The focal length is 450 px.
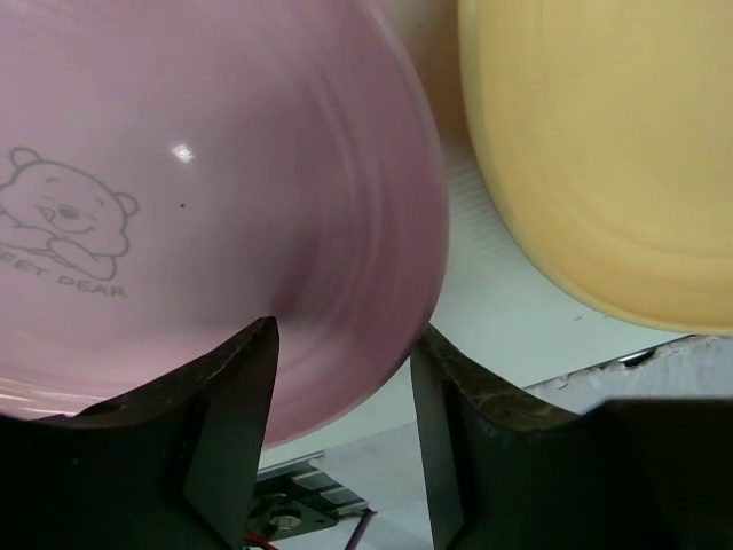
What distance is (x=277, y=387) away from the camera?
6.38 inches

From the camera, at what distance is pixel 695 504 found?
0.099ft

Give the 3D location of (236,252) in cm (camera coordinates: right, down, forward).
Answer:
(-3.4, -0.8, 12.8)

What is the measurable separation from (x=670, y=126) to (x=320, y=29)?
9.2 cm

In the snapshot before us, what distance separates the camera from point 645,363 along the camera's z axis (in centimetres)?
19.0

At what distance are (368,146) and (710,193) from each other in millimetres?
103

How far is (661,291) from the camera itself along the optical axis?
0.421ft

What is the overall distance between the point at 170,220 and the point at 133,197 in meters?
0.010

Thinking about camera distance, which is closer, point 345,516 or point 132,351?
point 132,351

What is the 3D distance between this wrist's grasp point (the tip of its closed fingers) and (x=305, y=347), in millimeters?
14

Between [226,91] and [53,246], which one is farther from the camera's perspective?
[53,246]

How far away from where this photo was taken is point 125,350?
0.155 m

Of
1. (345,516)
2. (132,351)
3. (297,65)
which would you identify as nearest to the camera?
(297,65)

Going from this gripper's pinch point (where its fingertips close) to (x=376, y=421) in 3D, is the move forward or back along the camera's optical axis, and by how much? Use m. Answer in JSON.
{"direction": "forward", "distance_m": 0.063}

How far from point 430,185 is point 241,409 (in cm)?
6.9

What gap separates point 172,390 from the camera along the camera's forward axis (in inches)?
3.41

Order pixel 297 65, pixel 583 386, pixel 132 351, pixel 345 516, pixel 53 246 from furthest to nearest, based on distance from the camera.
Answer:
pixel 345 516 → pixel 583 386 → pixel 132 351 → pixel 53 246 → pixel 297 65

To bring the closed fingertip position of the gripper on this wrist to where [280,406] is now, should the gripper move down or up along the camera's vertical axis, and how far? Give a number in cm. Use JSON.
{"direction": "down", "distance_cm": 2.9}

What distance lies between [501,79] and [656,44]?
3.4 cm

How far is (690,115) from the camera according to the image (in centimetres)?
11.2

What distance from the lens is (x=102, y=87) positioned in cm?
9.5

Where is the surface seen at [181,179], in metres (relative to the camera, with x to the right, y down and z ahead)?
(-0.044, -0.025, 0.111)

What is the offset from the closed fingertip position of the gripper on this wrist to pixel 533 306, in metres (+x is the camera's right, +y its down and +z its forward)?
(0.068, -0.007, 0.012)

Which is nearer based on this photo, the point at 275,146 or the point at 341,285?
the point at 275,146

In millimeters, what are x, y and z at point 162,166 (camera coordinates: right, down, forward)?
(-48, -27, 109)

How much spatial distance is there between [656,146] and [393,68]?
3.03 inches

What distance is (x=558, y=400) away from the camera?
0.206 m
